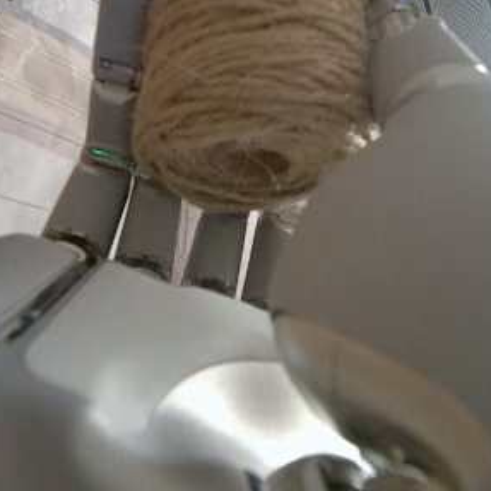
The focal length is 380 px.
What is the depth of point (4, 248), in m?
0.074
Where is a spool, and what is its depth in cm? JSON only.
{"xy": [262, 31], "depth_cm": 8.7}
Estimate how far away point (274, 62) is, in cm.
8.5
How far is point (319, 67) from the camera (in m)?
0.087
